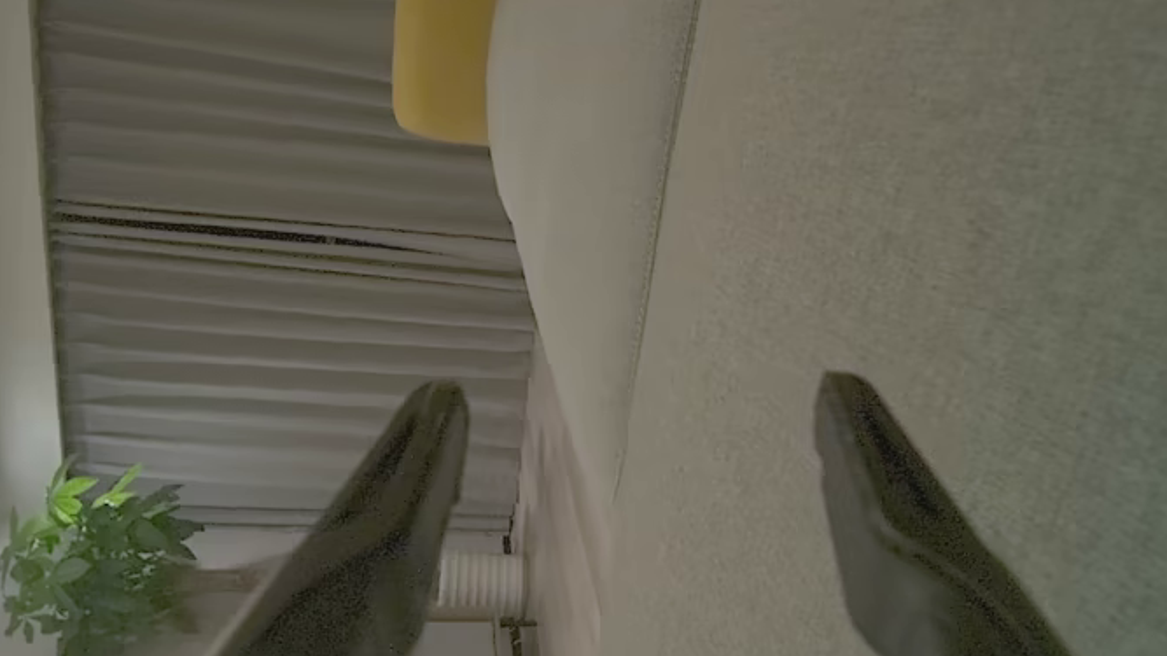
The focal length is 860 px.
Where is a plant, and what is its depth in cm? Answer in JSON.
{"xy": [95, 565], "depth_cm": 306.8}
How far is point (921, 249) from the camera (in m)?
0.183
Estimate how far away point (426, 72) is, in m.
2.725
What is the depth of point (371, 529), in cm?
8.2
